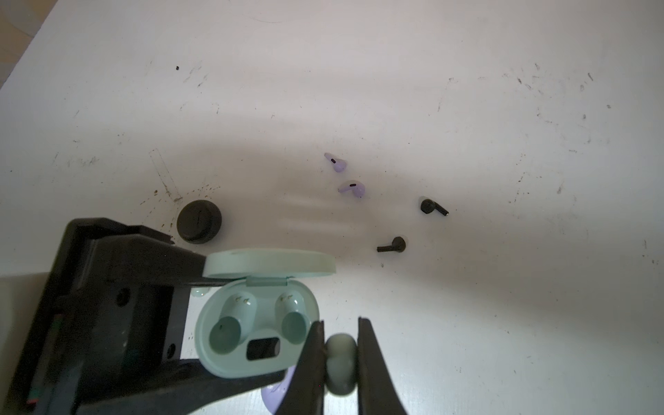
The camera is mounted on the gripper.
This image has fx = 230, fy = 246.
Camera-to-bench @ (503,287) range? In inches, please. Reply in plain English. Answer: Measured from the camera, the bench @ (503,287) is 10.0 inches away.
Camera-to-mint case @ (256,323) range? In inches, please. Reply in plain English. Answer: Measured from the camera, the mint case @ (256,323) is 4.4 inches away.
Camera-to-pixel (234,109) range? In inches, please. Reply in plain English. Answer: Measured from the camera, pixel (234,109) is 13.2 inches away.
